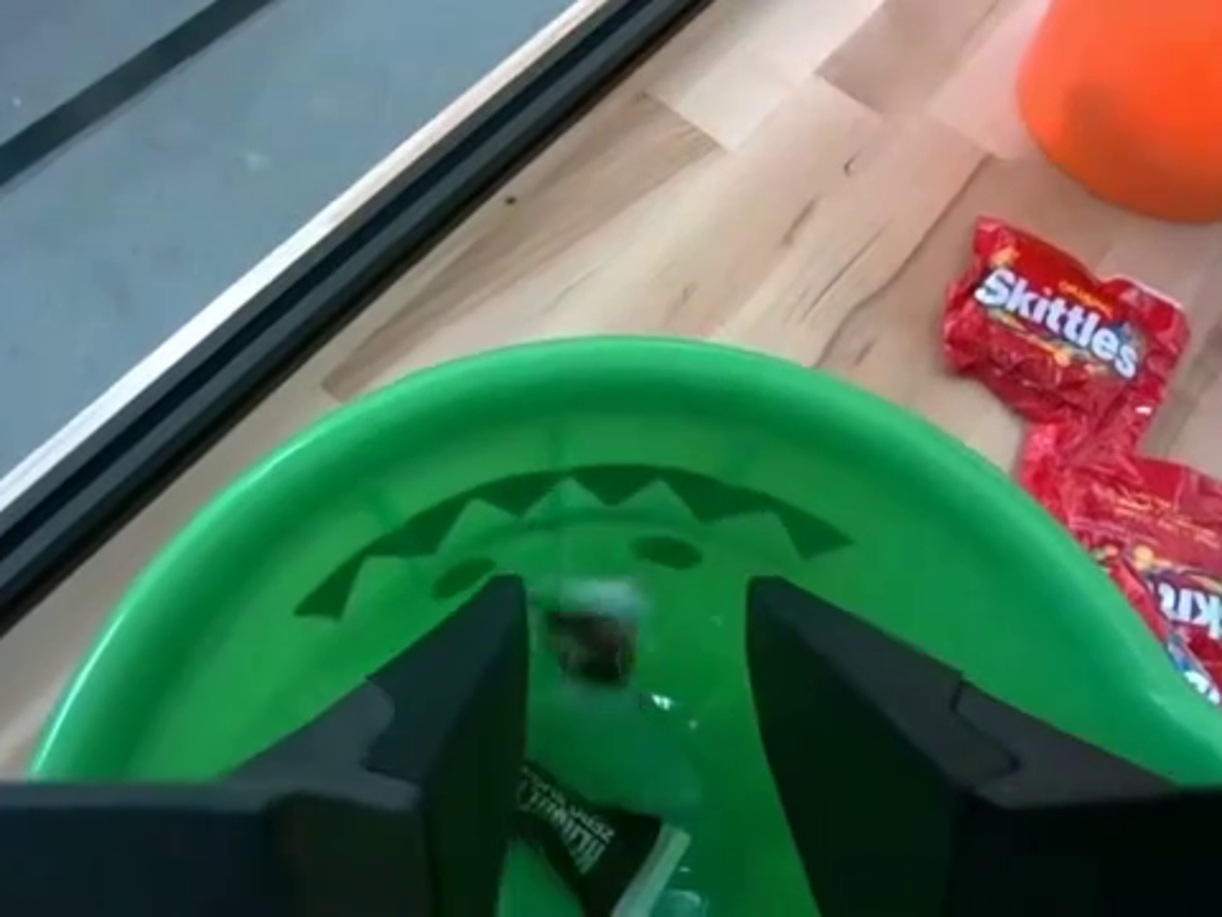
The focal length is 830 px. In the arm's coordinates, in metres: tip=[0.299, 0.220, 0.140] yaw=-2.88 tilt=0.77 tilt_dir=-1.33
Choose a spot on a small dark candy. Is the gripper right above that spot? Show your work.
Small dark candy: at (594, 630)
Going straight down, the gripper lands at: (597, 726)
Gap right in the picture ≈ -0.001 m
Gap up in the picture ≈ 0.020 m
Picture right, in the arm's axes = (cos(yaw), sin(yaw)) = (cos(-2.88), sin(-2.88)) = (-0.966, -0.259)
Picture up, in the arm's axes = (-sin(yaw), cos(yaw)) = (0.259, -0.966)
Move = gap right × picture right + gap up × picture up = -0.001 × (-0.966, -0.259) + 0.020 × (0.259, -0.966) = (0.006, -0.019) m
Goal = tip + move = (0.299, 0.220) + (0.006, -0.019) = (0.305, 0.201) m
Length of the move = √(0.006² + (-0.019)²) = 0.01992 m
Lined up (within 0.02 m)? 0.01992 < 0.02, so yes
